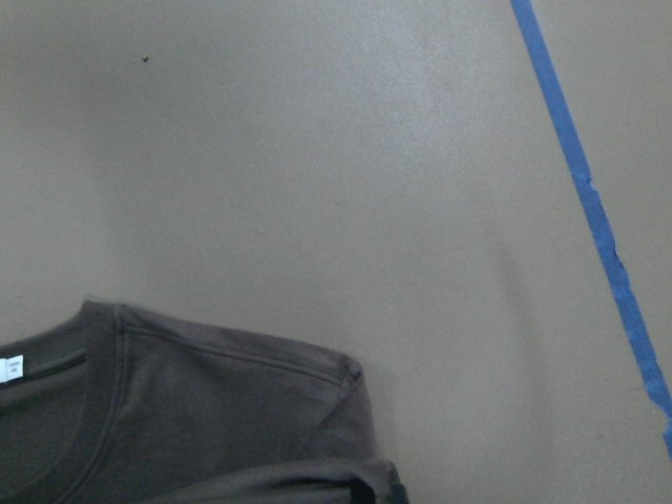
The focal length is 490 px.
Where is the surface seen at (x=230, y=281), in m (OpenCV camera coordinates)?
(-0.059, 0.017, 0.269)

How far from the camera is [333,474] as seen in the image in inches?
7.86

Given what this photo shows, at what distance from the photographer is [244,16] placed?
0.287 metres

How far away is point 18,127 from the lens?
0.292m

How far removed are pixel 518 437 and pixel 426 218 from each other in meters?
0.121

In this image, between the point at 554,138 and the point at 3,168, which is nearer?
the point at 554,138

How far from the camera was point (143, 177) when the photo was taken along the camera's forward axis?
28.0 cm

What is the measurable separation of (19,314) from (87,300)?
0.042 m

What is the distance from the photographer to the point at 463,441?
249mm

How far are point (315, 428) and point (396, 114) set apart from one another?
176 millimetres

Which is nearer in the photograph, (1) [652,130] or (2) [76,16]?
(1) [652,130]

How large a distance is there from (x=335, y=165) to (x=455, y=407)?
14.5cm

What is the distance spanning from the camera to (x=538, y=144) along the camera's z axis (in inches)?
10.32

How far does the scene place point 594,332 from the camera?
0.816 feet

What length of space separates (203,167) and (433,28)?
15.2 centimetres

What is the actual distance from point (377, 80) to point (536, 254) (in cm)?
13.0

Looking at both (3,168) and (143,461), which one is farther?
(3,168)

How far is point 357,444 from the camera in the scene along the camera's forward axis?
253 millimetres

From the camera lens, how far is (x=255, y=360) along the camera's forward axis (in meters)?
0.261

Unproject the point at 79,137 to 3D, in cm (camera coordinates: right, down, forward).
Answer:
(-15.3, -6.7, 28.8)

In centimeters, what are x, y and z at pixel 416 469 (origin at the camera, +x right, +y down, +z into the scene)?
(4.1, 11.3, 25.0)
